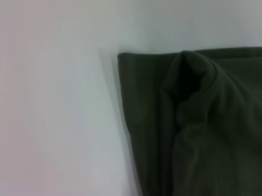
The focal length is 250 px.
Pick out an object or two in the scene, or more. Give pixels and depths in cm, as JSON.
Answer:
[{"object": "shirt", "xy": [205, 134], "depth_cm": 19.6}]

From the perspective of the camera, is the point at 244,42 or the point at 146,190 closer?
the point at 146,190

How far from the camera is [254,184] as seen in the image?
20.9 centimetres

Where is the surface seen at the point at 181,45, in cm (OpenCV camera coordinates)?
(4.8, -4.9, 22.7)

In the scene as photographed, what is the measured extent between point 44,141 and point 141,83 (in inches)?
3.37

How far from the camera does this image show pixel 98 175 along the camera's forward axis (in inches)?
7.16

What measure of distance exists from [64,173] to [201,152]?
10.4 centimetres

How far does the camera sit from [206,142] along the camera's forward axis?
19.8 centimetres

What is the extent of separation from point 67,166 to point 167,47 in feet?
0.425

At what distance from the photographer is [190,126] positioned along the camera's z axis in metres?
0.187

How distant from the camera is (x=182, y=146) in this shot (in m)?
0.186

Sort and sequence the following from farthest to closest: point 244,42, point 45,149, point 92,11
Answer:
point 244,42, point 92,11, point 45,149

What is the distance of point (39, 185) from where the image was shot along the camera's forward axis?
0.551ft

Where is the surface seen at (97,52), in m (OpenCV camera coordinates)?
(-0.024, -0.038, 0.201)

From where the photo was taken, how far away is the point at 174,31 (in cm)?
22.8

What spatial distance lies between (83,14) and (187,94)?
0.106 meters

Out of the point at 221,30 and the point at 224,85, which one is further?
the point at 221,30

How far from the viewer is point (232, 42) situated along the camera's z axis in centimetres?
24.7
